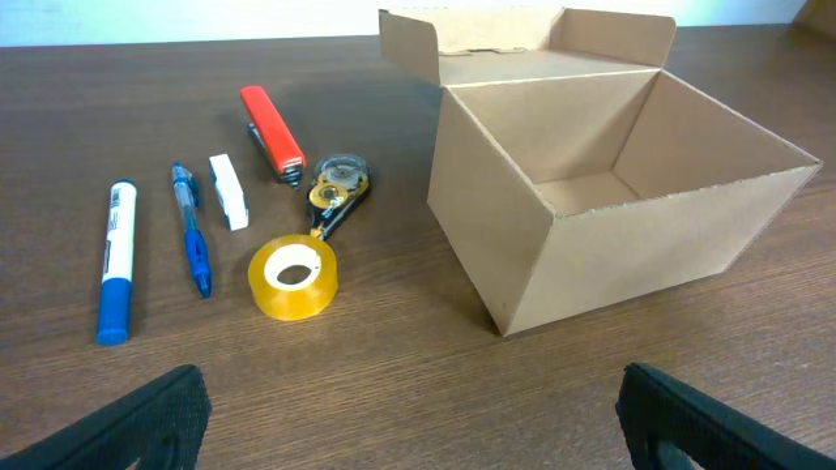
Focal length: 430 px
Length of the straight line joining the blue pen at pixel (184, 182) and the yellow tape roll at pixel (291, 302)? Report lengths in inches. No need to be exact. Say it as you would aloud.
Six inches
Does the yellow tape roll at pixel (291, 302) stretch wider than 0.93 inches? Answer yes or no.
Yes
